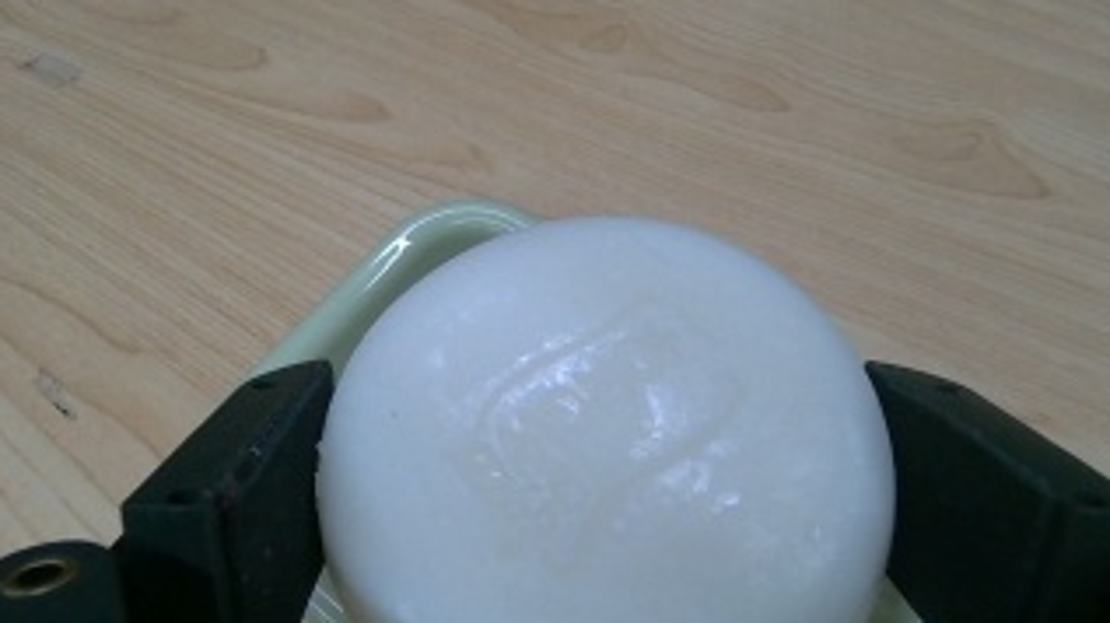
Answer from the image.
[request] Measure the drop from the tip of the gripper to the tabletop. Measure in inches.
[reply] 1.9 inches
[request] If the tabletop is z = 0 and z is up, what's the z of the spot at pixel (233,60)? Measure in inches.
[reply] 0.0 inches
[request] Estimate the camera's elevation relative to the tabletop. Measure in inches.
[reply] 6.0 inches
